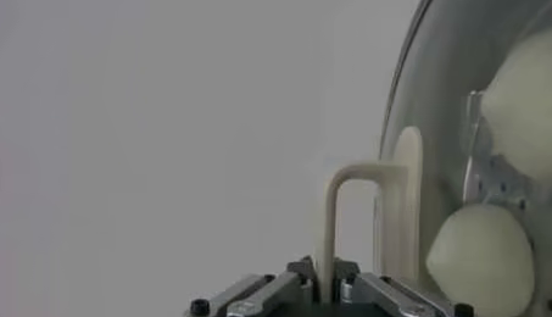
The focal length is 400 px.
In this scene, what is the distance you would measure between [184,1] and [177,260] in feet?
1.113

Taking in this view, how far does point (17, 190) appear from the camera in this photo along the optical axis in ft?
1.691

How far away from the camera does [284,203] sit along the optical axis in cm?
52.1

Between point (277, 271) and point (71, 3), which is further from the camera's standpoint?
point (71, 3)

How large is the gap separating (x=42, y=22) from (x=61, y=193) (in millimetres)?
222

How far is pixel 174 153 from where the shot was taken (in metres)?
0.527

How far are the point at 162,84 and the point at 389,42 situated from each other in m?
0.312

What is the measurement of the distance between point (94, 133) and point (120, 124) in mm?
33

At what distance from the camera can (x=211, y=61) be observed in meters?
0.543

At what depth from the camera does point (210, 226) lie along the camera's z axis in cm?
51.5

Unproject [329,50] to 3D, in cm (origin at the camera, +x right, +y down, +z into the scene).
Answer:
(7.4, -14.6, 54.8)

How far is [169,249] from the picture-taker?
0.511 m

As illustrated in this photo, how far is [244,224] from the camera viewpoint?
1.694ft

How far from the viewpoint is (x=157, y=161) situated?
1.724 ft

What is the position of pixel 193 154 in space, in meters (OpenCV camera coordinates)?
(-0.106, -0.005, 0.527)

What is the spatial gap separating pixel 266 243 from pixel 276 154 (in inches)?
4.54

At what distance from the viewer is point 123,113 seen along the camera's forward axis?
0.532m

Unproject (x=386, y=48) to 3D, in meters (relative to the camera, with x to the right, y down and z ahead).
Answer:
(0.154, -0.152, 0.551)

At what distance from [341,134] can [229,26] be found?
0.686 feet
